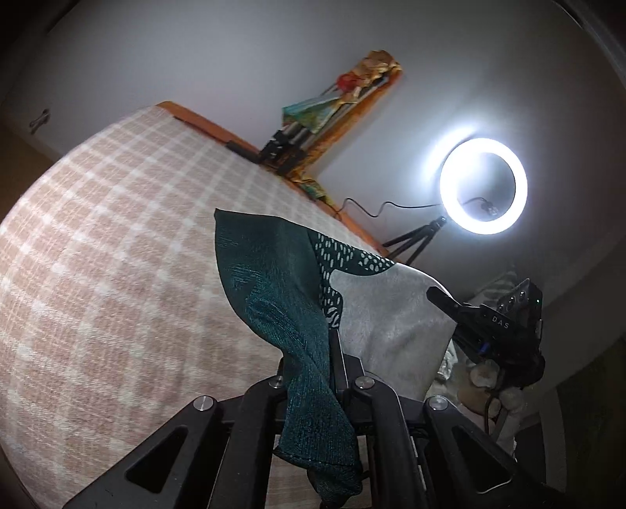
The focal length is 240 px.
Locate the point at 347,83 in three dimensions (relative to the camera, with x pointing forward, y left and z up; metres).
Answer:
(0.321, -0.059, 0.321)

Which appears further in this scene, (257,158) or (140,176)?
(257,158)

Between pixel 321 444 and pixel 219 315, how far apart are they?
0.192m

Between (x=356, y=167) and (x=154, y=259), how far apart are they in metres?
0.479

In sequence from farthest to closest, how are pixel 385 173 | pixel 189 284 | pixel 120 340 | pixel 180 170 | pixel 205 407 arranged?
pixel 385 173 > pixel 180 170 > pixel 189 284 > pixel 120 340 > pixel 205 407

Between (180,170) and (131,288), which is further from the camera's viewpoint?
(180,170)

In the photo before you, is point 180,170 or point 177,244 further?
point 180,170

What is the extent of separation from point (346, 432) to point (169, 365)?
0.169 meters

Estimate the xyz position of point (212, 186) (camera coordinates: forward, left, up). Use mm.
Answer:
(315, 148, 119)

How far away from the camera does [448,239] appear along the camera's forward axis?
684mm

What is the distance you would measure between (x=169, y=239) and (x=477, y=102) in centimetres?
67.8

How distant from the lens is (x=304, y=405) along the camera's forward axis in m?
0.072

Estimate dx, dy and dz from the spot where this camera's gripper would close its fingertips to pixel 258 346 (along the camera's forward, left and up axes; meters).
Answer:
(0.109, 0.058, -0.049)

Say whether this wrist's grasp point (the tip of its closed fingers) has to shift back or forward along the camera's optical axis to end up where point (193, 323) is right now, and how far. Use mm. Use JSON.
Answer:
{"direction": "forward", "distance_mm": 72}

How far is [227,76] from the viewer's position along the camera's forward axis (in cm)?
34.0

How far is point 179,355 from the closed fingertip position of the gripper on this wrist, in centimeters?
13.3

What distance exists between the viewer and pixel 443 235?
0.672m

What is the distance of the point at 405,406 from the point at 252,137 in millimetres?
532

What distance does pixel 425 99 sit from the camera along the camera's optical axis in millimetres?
389

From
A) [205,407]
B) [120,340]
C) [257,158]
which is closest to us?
[205,407]

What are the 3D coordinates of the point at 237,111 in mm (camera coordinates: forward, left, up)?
(402, 159, 328)

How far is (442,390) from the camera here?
0.493 meters

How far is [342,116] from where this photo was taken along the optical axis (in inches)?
15.49

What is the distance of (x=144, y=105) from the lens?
0.338 meters

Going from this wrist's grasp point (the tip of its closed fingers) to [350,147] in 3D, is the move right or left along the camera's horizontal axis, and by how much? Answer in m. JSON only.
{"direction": "right", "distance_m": 0.086}

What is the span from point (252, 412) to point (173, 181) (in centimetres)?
31.3

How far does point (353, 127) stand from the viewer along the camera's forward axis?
455 mm
